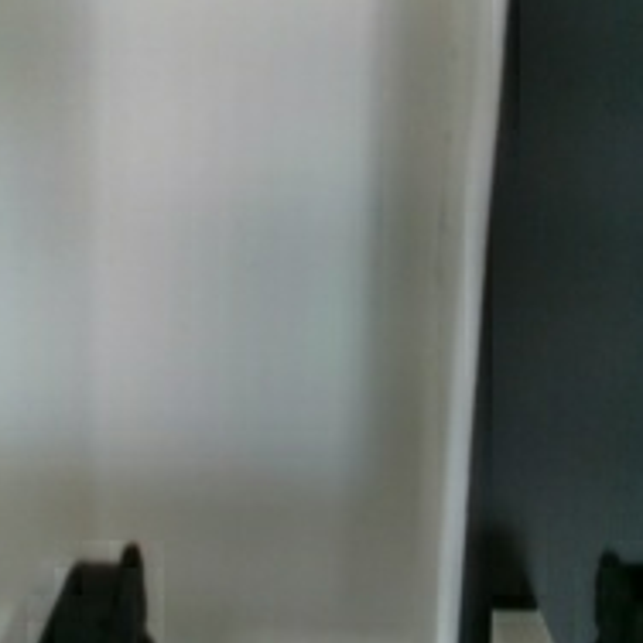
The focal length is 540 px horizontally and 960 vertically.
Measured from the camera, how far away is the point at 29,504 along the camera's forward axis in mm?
230

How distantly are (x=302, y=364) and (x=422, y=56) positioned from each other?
8.3 cm

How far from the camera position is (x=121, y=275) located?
0.22 m

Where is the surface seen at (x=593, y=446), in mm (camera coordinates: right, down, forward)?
(112, 29, 221)

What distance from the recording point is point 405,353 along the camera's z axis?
21.9 cm

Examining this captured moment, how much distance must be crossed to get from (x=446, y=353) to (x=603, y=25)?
0.302 feet

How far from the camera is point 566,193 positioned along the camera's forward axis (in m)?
0.21

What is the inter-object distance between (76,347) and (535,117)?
0.19 metres

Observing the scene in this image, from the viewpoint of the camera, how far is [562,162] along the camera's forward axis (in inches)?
8.26

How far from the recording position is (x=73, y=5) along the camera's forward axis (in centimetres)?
20.9

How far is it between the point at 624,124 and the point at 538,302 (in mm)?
50

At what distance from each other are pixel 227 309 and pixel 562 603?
157mm

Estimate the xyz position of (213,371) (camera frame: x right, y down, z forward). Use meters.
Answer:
(-0.044, 0.011, 0.223)

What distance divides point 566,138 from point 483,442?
0.07 metres

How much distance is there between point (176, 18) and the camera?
0.21m

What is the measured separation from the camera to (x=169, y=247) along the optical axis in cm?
21.8

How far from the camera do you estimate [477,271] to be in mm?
215

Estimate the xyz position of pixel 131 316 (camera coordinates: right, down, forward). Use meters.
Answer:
(-0.077, -0.001, 0.221)
